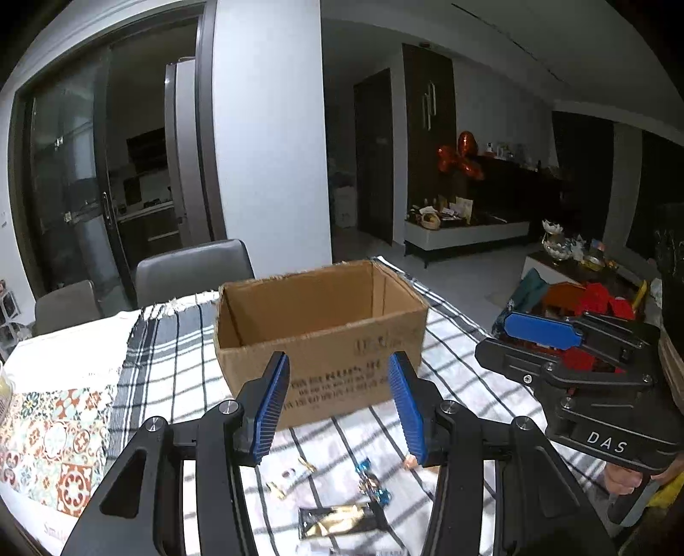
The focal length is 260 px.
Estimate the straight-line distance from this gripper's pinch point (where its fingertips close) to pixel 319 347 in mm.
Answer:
127

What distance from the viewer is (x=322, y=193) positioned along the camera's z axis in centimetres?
142.7

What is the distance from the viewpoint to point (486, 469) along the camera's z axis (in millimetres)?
226

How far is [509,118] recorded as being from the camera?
95.59 inches

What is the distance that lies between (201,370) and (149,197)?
3582 millimetres

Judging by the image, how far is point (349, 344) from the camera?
0.264 meters

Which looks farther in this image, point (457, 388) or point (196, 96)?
point (196, 96)

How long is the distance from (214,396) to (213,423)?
34.9 centimetres

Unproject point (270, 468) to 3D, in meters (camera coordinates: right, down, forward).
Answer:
(-0.082, 0.213, 0.255)

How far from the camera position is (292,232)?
146.5 cm

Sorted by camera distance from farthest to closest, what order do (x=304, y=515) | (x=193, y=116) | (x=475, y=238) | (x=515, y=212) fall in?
(x=515, y=212) → (x=475, y=238) → (x=193, y=116) → (x=304, y=515)

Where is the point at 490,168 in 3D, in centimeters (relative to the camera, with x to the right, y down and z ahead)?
(178.1, -143.6, 246.5)

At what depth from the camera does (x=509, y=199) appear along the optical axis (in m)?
2.733

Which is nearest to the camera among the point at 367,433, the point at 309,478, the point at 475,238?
the point at 309,478

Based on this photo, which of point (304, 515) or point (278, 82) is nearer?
point (304, 515)

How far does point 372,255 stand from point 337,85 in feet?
7.943

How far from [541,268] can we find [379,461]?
199.7cm

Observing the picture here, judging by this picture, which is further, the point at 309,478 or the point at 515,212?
the point at 515,212

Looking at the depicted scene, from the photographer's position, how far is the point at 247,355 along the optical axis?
23.3 cm

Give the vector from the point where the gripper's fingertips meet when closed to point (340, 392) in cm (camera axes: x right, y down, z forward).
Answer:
(0.3, 8.7, 16.9)

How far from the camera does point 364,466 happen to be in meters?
0.253

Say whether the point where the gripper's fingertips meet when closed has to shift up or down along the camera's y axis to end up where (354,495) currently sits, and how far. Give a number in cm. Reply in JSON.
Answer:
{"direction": "down", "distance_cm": 19.2}

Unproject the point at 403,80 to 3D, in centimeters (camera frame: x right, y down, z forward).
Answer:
(63.6, -206.9, 191.3)

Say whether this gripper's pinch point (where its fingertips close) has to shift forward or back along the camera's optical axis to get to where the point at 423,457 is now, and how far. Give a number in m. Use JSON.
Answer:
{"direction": "back", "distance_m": 0.069}

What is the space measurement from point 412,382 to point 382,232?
319.2cm

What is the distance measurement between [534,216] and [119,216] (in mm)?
5712

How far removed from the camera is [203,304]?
0.603m
